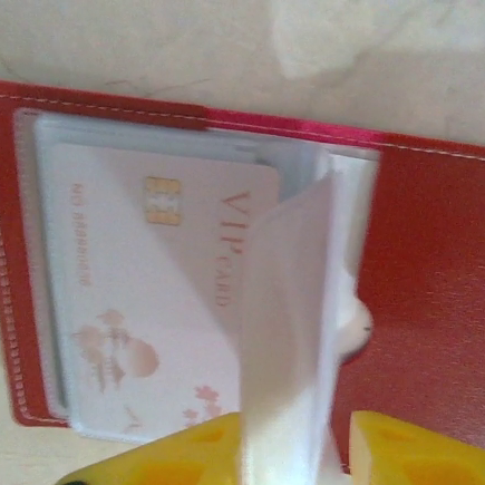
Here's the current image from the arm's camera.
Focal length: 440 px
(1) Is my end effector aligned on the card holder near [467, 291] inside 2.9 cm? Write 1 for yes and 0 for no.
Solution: 0
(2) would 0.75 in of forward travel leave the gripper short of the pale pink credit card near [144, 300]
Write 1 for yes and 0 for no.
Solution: 1
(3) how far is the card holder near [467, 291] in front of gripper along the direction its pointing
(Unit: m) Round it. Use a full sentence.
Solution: The forward offset of the card holder near [467, 291] from the gripper's fingertips along the gripper's pointing direction is 0.03 m.
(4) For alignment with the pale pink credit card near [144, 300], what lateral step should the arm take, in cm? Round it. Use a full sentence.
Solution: The left/right gap between the gripper fingers and the pale pink credit card near [144, 300] measures 4 cm left.
